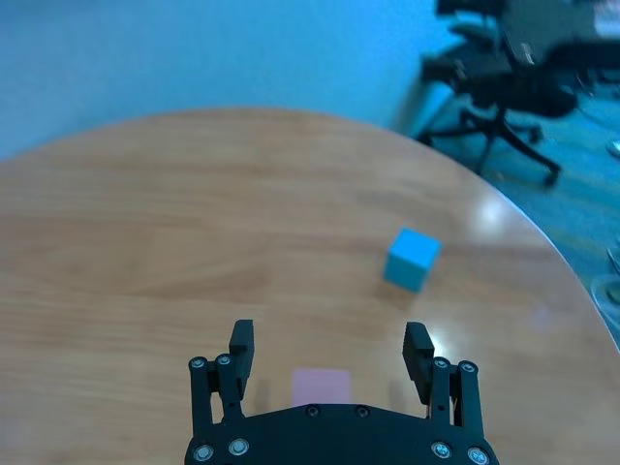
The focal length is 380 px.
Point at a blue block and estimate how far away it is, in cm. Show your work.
Pixel: (412, 254)
Endpoints: (397, 285), (421, 234)
Span in pixels = sqrt((421 - 397)^2 + (285 - 234)^2) = 56 px
Actual span: about 4.2 cm
Distance from the camera = focal length * actual span / span in pixels = 380 * 4.2 / 56 = 28.5 cm
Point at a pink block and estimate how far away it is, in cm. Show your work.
Pixel: (315, 387)
Endpoints: (293, 387), (351, 384)
Span in pixels = sqrt((351 - 293)^2 + (387 - 384)^2) = 58 px
Actual span: about 3.1 cm
Distance from the camera = focal length * actual span / span in pixels = 380 * 3.1 / 58 = 20.3 cm
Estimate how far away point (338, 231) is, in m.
0.330
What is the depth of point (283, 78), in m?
0.778
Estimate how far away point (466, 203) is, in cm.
35.7
